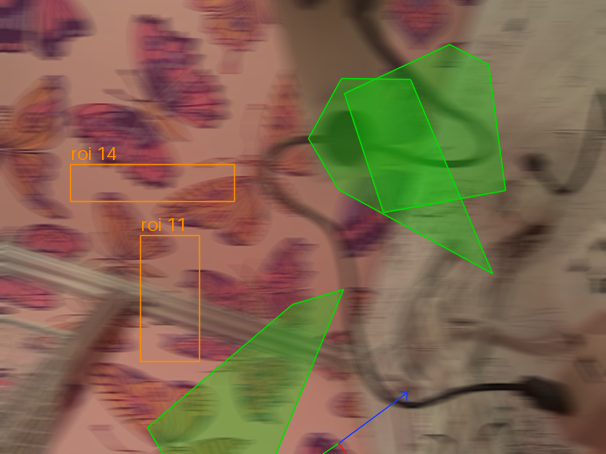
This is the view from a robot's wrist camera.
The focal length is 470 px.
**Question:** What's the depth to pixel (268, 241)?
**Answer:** 813 millimetres

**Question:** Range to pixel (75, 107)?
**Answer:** 757 millimetres

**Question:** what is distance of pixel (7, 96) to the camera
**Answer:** 752 millimetres

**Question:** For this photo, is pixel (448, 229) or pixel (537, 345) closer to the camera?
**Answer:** Pixel (537, 345)

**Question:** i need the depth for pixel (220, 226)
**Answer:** 805 millimetres

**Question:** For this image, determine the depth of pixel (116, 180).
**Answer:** 783 millimetres

